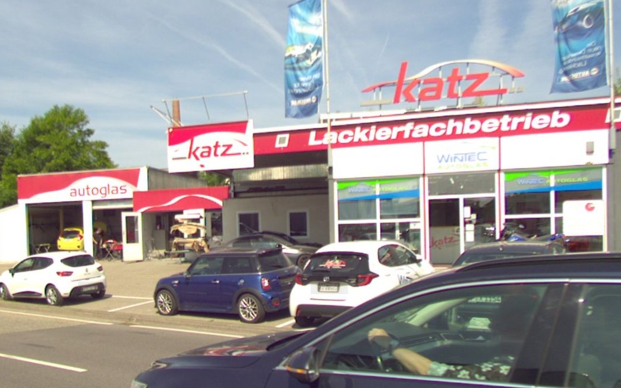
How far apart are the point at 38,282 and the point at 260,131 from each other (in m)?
8.33

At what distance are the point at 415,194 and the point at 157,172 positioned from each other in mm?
17256

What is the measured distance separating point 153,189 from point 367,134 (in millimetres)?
15838

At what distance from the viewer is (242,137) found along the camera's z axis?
1955 cm

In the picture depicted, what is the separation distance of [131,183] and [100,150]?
48.6 feet

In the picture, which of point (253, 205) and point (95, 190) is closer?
point (253, 205)

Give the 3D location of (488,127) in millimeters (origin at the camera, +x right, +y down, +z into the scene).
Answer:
(5021, -1818, 18567)

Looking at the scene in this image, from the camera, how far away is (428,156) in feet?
61.5

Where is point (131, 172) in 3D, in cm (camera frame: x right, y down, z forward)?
(-940, -118, 3025)

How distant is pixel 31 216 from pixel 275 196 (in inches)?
682

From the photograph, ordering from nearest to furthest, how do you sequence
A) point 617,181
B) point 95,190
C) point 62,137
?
1. point 617,181
2. point 95,190
3. point 62,137

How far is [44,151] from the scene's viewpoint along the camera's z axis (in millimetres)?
42054

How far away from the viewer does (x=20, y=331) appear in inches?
425

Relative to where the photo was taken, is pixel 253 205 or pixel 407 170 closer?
pixel 407 170

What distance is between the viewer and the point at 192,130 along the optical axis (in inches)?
780

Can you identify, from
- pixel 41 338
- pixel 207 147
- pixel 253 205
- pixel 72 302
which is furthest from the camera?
pixel 253 205

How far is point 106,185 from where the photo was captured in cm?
3041

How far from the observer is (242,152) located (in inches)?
769

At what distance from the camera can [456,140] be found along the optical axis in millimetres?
18677

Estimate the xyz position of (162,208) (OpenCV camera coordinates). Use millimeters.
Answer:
(-7186, 644, 28127)

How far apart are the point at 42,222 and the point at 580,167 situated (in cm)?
3034

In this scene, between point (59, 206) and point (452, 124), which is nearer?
point (452, 124)

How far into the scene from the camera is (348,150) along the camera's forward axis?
1906 cm
